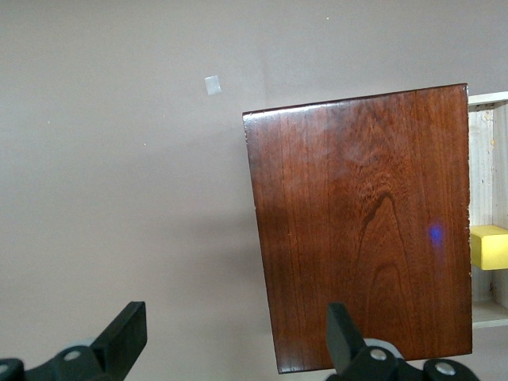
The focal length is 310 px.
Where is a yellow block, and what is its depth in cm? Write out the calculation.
Pixel: (489, 238)
Endpoints: (488, 225), (488, 269)
Span in pixels = 269 - 225 = 44 px
Real span ≈ 6.4 cm
Distance from the camera = focal length * real span / span in pixels = 310 * 6.4 / 44 = 45.1 cm
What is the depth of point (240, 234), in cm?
59.2
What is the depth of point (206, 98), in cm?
55.0
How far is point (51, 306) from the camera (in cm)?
62.7
